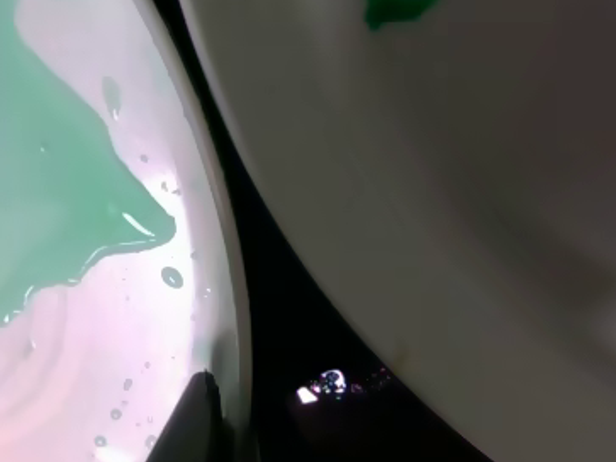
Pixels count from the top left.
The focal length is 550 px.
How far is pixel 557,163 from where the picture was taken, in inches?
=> 2.8
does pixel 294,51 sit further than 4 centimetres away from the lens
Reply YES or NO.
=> YES.
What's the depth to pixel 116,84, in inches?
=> 3.1
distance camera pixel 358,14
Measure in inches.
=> 2.6
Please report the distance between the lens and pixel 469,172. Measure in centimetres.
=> 7.3
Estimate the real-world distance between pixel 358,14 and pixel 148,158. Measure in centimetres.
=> 3.7
